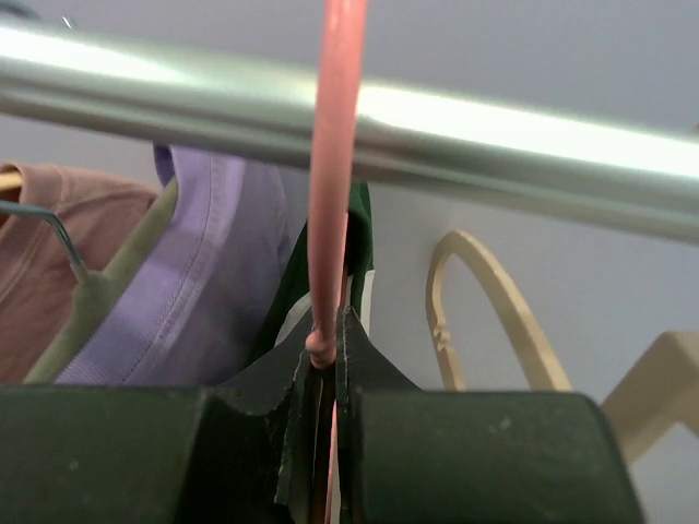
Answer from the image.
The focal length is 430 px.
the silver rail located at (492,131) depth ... 0.077m
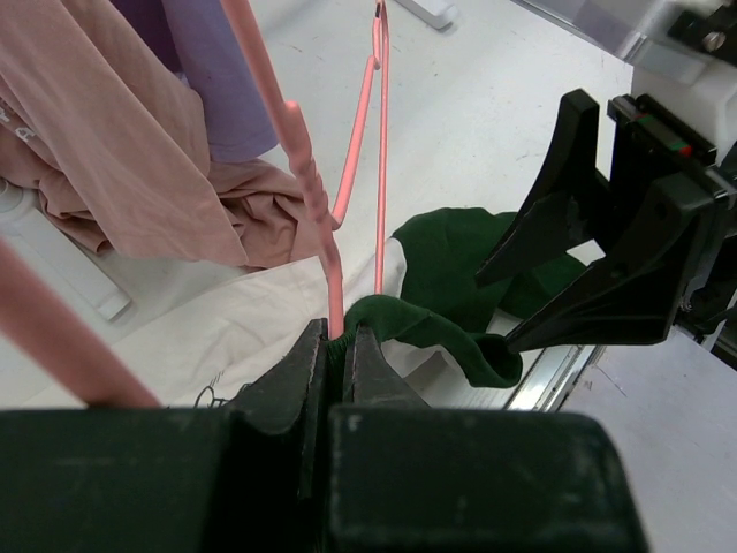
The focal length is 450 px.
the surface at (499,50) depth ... 0.611m
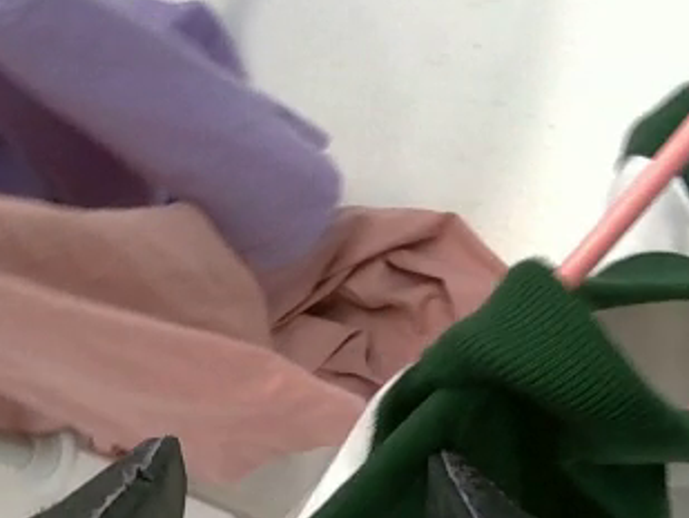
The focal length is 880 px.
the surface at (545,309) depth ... 0.138m
